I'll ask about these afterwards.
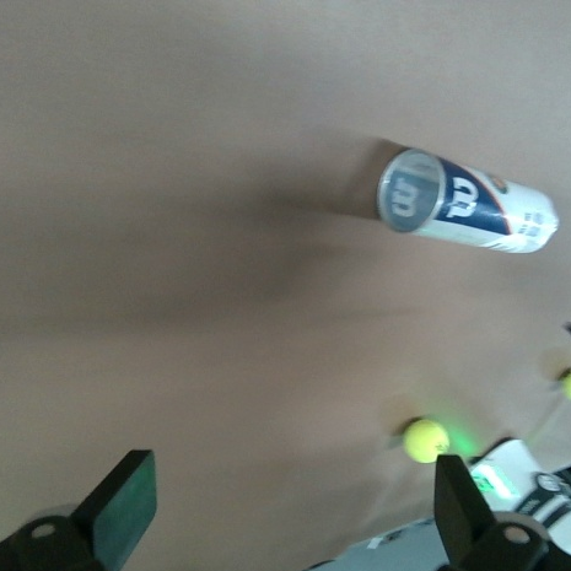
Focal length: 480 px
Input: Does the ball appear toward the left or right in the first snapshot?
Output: Right
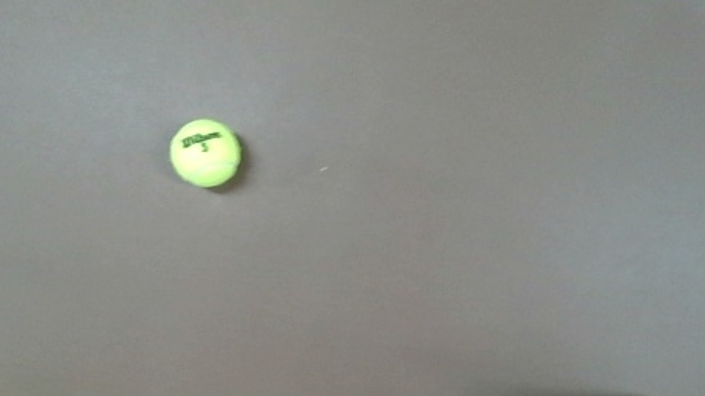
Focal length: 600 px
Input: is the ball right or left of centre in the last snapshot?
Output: Left
